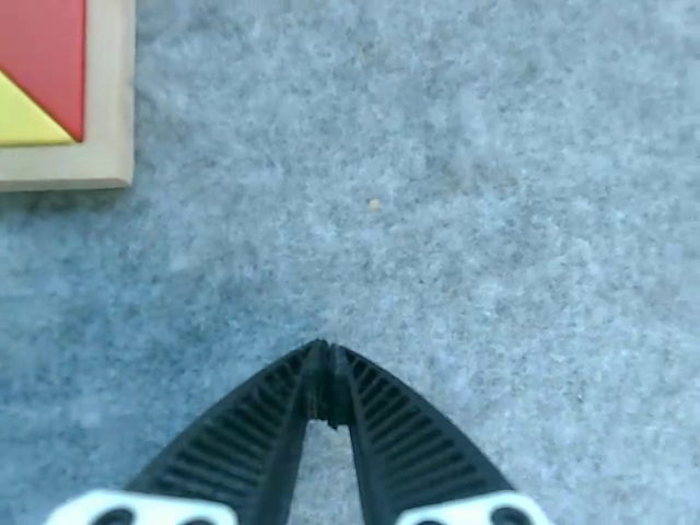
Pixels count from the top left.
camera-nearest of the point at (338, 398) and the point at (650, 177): point at (338, 398)
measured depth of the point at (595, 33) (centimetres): 14.7
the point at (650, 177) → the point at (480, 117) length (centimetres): 5.2
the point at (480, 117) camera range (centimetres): 14.2
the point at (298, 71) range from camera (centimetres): 14.1
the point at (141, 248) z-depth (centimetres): 13.3
